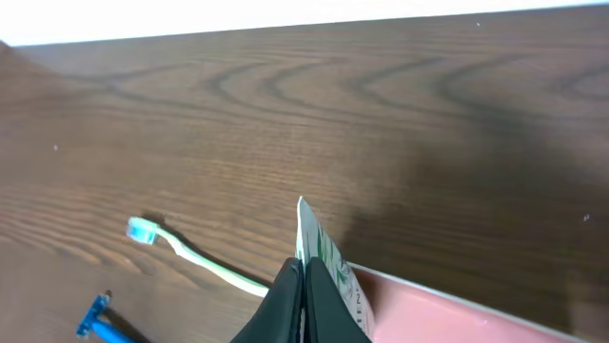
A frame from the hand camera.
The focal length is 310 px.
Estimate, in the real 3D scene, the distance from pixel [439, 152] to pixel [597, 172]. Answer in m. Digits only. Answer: 0.124
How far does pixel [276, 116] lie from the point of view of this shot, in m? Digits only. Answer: 0.366
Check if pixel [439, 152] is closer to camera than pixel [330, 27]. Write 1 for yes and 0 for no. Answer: 1
